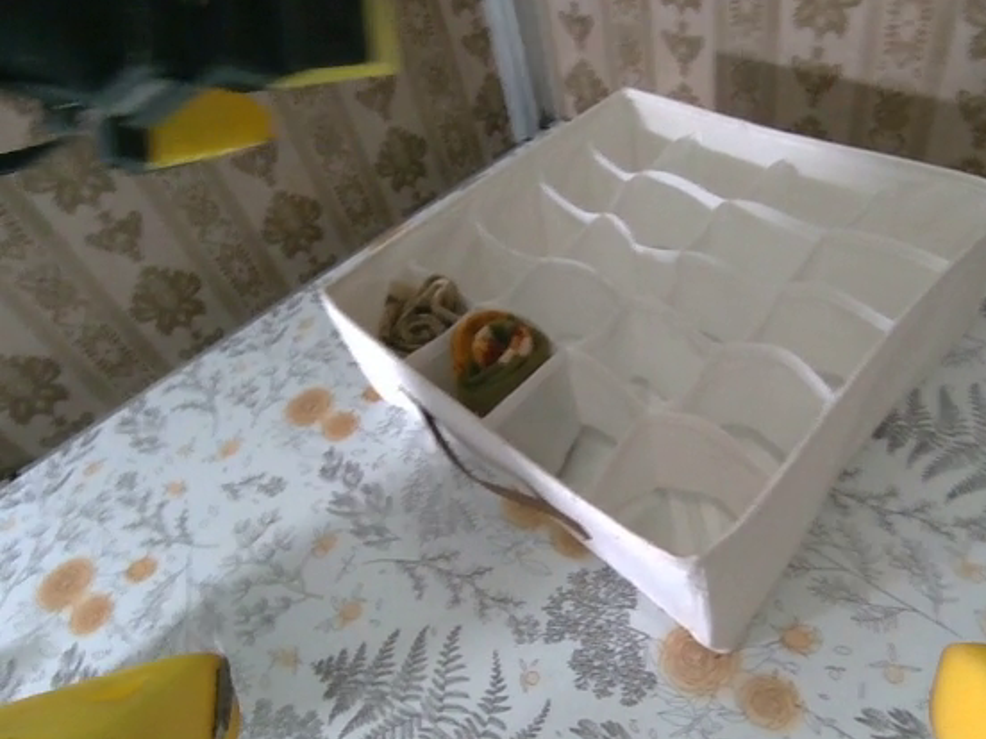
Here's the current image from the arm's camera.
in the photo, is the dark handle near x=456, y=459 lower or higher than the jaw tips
higher
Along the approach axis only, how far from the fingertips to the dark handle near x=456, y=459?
34.1 cm
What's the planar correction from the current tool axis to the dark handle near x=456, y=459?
left 7.9 cm, then down 14.9 cm
